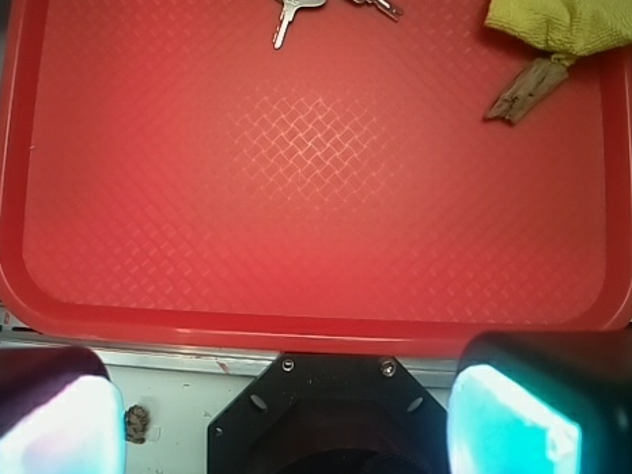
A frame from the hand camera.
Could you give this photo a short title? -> Red tray seen from above
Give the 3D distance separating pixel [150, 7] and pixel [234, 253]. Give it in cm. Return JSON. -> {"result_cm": 17.4}
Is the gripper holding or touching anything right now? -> Nothing that I can see
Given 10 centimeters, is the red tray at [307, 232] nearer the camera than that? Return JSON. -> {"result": false}
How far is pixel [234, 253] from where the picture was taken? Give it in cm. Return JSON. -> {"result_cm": 27.7}
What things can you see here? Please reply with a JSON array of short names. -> ["red tray", "metal keys", "yellow-green cloth item", "brown piece resembling wood or bark", "black gripper parts", "small brown lump"]
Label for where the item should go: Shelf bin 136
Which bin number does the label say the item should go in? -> Bin 136
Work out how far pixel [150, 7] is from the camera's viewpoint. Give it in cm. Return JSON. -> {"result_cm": 28.0}
